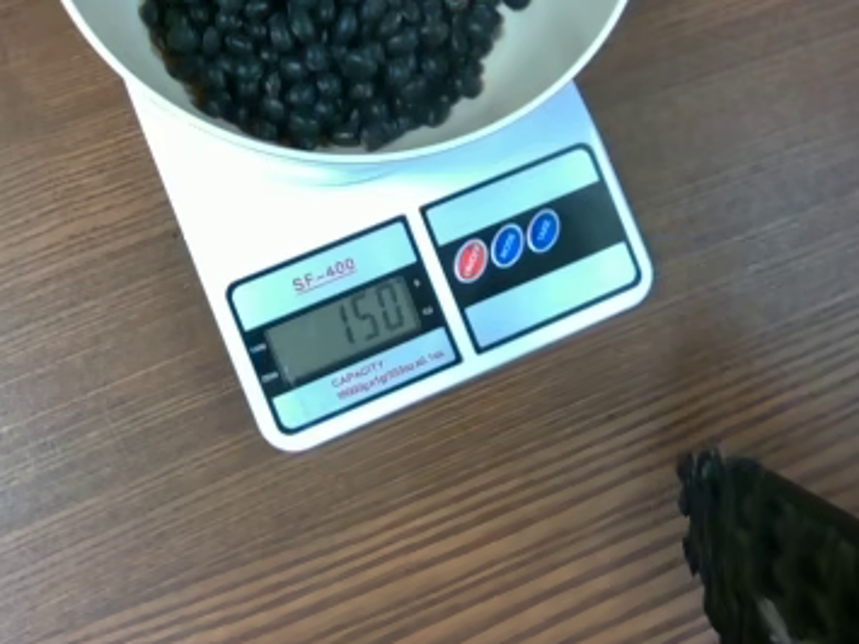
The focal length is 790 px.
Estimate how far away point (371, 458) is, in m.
0.282
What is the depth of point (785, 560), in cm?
8.0
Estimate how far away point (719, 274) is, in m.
0.304
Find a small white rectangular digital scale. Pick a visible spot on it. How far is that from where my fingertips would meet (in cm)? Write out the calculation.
Where the fingertips would meet: at (333, 490), depth ≈ 9.5 cm
Small white rectangular digital scale: at (400, 272), depth ≈ 27.5 cm
Forward = object depth - fingertip depth = 27.5 - 9.5 = 18.0 cm
Right of the fingertips ≈ 2.1 cm
Down from the fingertips ≈ -1.3 cm
Distance = √(forward² + right² + down²) = √(18.0² + 2.1² + (-1.3)²) = 18.2 cm
